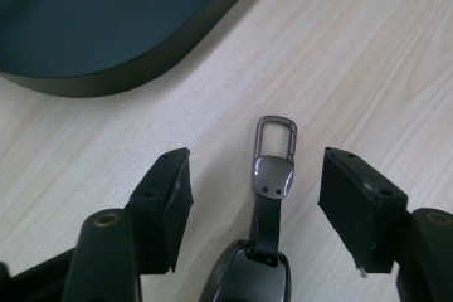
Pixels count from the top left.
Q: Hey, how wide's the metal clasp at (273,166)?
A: 2.0 centimetres
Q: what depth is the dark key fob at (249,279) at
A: 12.0 centimetres
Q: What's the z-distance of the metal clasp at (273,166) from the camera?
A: 13.8 centimetres
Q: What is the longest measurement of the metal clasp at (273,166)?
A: 4.3 centimetres
